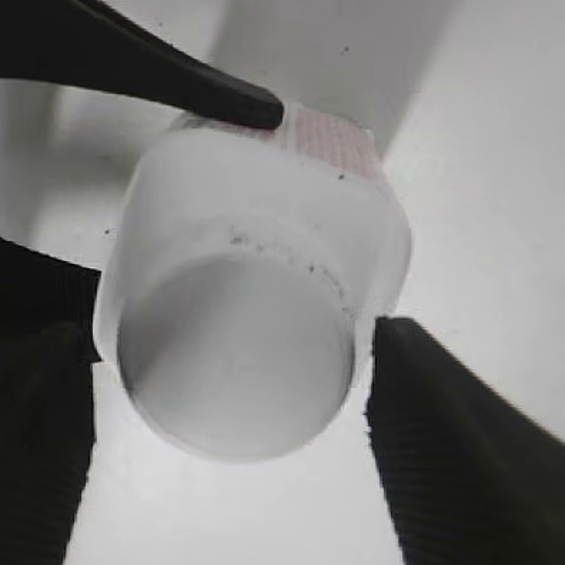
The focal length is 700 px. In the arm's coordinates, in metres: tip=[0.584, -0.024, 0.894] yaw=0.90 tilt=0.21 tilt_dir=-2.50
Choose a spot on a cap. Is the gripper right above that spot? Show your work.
Cap: pixel (234, 355)
Where the gripper would land: (233, 372)
Error right in the picture: about 0.002 m
Error up in the picture: about 0.008 m
Picture right, in the arm's axes = (cos(yaw), sin(yaw)) = (cos(0.90), sin(0.90)) = (0.622, 0.783)
Picture up, in the arm's axes = (-sin(yaw), cos(yaw)) = (-0.783, 0.622)
Move = error right * picture right + error up * picture up = 0.002 * (0.622, 0.783) + 0.008 * (-0.783, 0.622) = (-0.005, 0.007) m
Target = tip + move = (0.584, -0.024) + (-0.005, 0.007) = (0.579, -0.017) m
Distance to move = sqrt((-0.005)^2 + 0.007^2) = 0.009 m
Lined up (within 0.02 m)? 0.009 < 0.02, so yes
